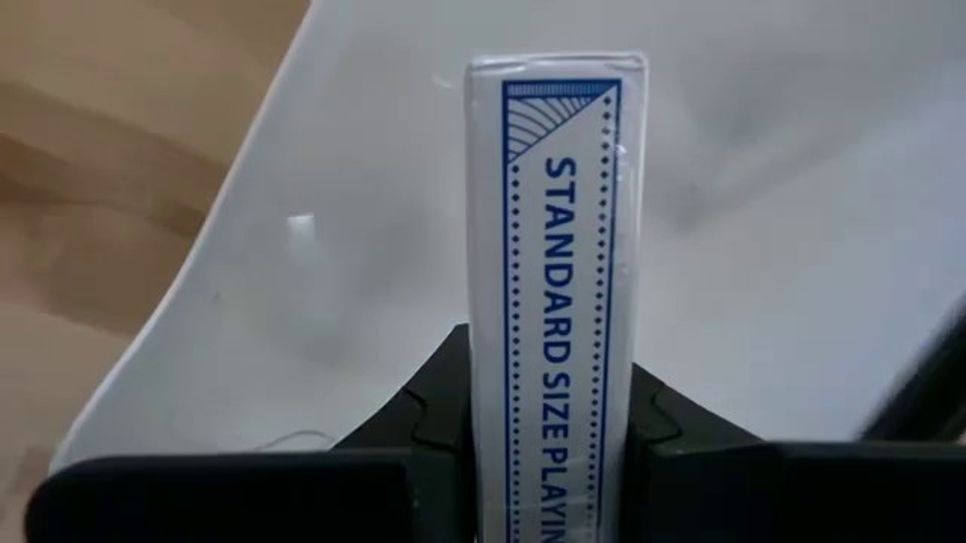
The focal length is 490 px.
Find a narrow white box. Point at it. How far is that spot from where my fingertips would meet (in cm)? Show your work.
Where the fingertips would meet: pixel (529, 352), depth: about 10.9 cm
Narrow white box: pixel (554, 104), depth: about 5.2 cm
Ahead = object depth - fingertip depth = 5.2 - 10.9 = -5.7 cm
Right of the fingertips: about -0.3 cm
Down from the fingertips: about -3.6 cm
Total distance = sqrt(ahead^2 + right^2 + down^2) = sqrt((-5.7)^2 + (-0.3)^2 + (-3.6)^2) = 6.7 cm
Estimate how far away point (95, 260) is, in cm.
13.5
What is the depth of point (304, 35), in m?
0.130
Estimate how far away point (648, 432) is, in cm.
6.2
